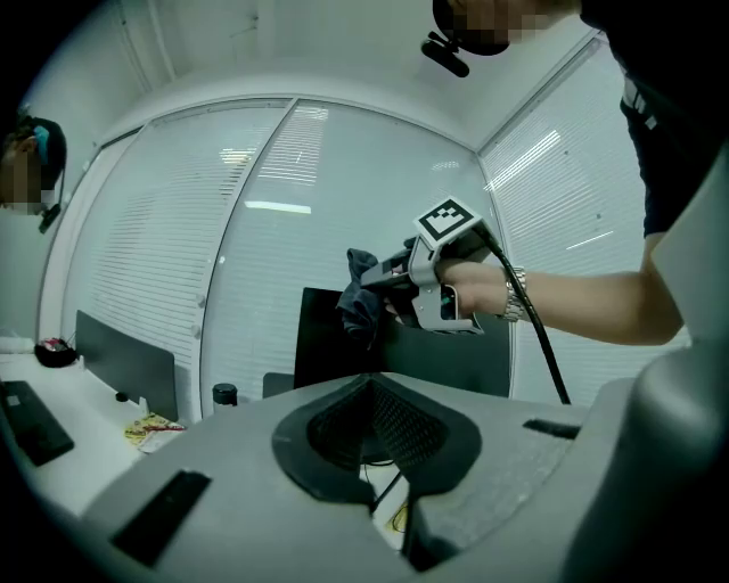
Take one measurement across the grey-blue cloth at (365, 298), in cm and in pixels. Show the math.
True size: about 7.0 cm
Endpoints: (341, 294), (383, 302)
Size in the image = sqrt((383 - 341)^2 + (302 - 294)^2) = 43 px
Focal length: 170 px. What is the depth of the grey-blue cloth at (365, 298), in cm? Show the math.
Distance from the camera = focal length * true size / size in the image = 170 * 7.0 / 43 = 27.7 cm
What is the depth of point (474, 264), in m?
0.18
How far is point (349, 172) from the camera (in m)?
0.64
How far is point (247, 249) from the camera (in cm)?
49.7
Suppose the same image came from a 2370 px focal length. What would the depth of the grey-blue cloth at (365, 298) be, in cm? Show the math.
Distance from the camera = focal length * true size / size in the image = 2370 * 7.0 / 43 = 385.8 cm
